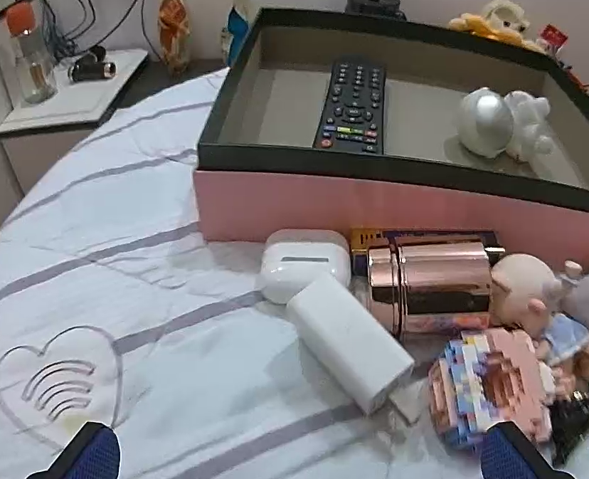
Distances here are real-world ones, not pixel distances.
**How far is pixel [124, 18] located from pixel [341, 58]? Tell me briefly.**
Roughly 97.4 cm in a straight line.

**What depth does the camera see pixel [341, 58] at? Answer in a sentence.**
It's about 36.4 cm away.

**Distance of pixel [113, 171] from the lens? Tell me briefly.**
26.9 cm or so.

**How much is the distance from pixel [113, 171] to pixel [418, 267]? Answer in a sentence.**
It's about 20.2 cm.

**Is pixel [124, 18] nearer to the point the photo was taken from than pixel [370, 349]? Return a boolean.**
False

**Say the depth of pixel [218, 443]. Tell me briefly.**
Approximately 15.4 cm.

